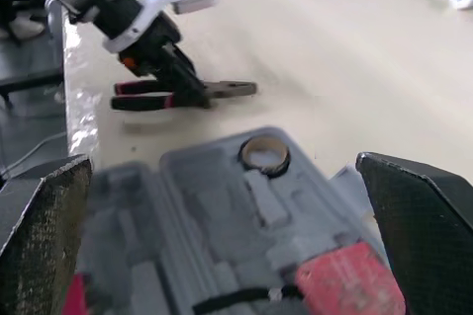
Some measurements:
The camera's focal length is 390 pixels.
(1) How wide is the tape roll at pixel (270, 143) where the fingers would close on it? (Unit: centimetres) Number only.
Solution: 4.4
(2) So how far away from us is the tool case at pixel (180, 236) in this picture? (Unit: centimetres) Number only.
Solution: 27.7
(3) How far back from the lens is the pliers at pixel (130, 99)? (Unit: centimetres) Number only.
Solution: 40.0
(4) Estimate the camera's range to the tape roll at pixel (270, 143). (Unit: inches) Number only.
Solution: 13.6
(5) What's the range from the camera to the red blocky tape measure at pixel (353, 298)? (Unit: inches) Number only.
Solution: 9.1
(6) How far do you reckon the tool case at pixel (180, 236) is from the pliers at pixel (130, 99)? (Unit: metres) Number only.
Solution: 0.175
